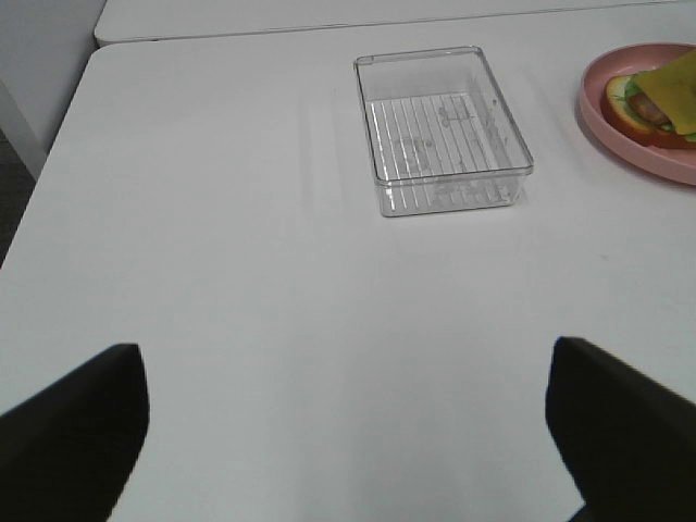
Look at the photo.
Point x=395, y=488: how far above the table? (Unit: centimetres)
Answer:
0.0cm
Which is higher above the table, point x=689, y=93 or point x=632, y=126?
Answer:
Point x=689, y=93
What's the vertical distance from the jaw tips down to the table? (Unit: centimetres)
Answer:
24.4cm
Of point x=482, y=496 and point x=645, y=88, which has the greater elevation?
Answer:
Point x=645, y=88
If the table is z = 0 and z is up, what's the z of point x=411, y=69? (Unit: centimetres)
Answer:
3.2cm
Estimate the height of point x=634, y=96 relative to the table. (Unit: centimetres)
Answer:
3.2cm
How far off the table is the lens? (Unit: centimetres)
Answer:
35.7cm
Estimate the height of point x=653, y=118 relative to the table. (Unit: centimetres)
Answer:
3.0cm
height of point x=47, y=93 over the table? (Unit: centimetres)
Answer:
2.4cm
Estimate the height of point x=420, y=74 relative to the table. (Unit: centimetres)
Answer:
2.5cm
